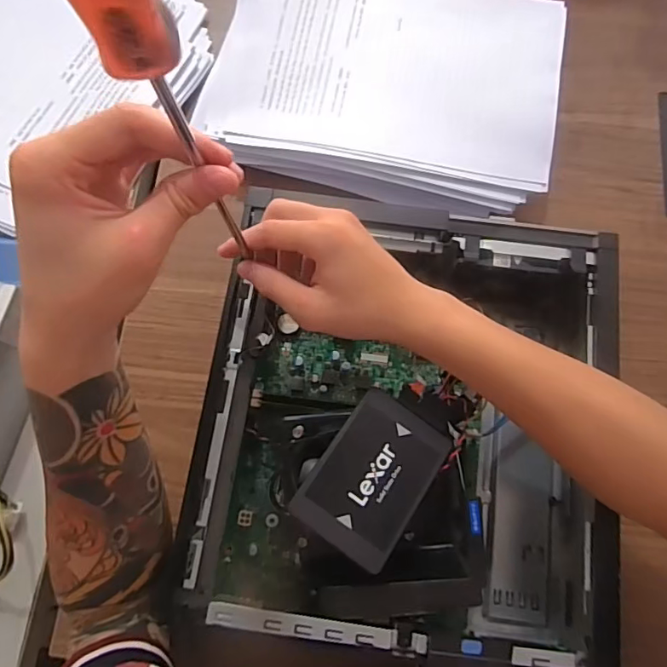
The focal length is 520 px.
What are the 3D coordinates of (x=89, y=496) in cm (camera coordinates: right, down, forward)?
(-14.2, 9.4, 30.7)

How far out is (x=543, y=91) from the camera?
470mm

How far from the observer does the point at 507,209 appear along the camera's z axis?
18.66 inches

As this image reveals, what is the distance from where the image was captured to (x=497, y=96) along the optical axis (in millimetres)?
478

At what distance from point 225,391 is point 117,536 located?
0.369 ft

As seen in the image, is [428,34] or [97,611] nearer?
[97,611]

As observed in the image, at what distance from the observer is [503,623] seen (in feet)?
1.35

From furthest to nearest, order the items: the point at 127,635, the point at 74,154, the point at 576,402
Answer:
the point at 127,635
the point at 576,402
the point at 74,154

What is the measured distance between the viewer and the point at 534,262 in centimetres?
39.7

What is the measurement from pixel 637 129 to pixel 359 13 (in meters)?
0.31

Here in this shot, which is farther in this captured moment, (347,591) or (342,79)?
(342,79)

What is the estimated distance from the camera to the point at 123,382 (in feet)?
0.99

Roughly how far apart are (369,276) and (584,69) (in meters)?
0.41

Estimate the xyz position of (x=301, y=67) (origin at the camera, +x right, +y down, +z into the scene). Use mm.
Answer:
(-30, -254, 494)

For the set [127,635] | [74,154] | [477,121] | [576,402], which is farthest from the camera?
[477,121]

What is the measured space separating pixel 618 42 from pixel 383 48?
27.2cm

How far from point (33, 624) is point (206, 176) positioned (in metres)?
0.40

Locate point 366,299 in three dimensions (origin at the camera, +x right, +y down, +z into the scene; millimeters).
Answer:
(21, -21, 320)

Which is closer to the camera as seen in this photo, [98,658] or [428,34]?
[98,658]

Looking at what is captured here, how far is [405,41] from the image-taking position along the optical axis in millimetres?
505

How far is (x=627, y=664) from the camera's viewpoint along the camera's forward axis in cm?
40.1

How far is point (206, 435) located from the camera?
0.37m

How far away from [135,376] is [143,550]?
16.8 cm
